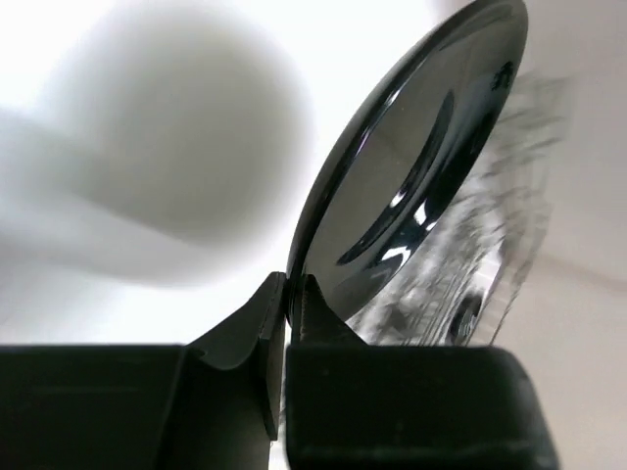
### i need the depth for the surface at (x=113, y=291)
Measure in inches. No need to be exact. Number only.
8

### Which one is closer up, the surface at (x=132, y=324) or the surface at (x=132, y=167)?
surface at (x=132, y=167)

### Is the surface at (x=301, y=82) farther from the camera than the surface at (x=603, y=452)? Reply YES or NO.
NO.

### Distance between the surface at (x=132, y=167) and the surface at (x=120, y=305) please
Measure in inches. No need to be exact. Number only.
3

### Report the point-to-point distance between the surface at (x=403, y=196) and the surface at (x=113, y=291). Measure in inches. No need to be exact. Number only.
6

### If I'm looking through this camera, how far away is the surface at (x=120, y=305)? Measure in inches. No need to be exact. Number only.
8

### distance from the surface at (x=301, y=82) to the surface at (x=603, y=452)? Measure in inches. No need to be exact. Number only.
42

